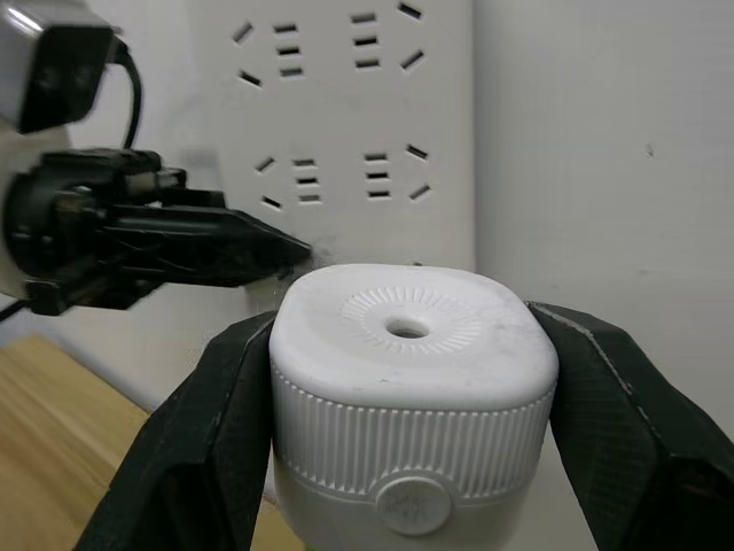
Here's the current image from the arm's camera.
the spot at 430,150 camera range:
14.5 cm
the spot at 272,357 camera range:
8.2 cm
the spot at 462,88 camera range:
13.7 cm
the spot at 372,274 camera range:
11.6 cm
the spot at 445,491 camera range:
7.2 cm
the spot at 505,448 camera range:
7.4 cm
